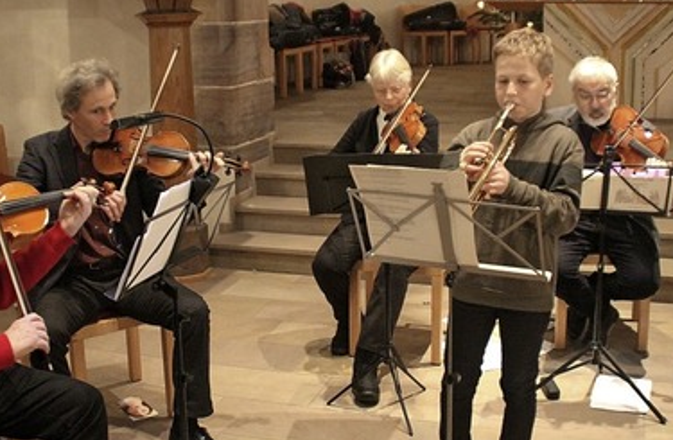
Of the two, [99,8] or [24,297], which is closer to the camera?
[24,297]

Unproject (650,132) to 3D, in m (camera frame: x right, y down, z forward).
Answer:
(1.31, -0.37, 4.01)

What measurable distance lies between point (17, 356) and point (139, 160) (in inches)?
50.0

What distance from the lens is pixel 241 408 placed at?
3.95 m

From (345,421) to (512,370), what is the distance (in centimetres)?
106

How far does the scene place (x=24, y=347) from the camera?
2.40 m

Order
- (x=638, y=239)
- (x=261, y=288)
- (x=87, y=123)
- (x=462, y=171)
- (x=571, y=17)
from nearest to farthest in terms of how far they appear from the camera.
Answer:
(x=462, y=171), (x=87, y=123), (x=638, y=239), (x=261, y=288), (x=571, y=17)

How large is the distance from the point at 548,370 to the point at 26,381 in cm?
235

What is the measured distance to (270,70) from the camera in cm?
629

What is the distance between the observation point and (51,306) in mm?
3403

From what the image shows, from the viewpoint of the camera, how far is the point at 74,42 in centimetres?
585

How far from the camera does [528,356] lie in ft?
9.52

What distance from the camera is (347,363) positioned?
172 inches

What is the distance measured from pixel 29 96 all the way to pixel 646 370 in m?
4.01

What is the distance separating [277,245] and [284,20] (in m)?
4.06

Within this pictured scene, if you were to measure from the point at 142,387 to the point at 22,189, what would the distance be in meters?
1.30

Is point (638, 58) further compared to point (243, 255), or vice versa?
point (638, 58)

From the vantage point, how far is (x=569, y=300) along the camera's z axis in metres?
4.15

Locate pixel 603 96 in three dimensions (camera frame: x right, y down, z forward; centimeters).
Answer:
(110, -51, 395)

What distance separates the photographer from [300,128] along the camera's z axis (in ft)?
23.3

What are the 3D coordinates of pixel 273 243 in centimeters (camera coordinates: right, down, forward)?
(-37, 14, 575)

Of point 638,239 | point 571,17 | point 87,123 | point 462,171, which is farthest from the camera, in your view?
point 571,17

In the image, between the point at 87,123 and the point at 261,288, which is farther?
the point at 261,288
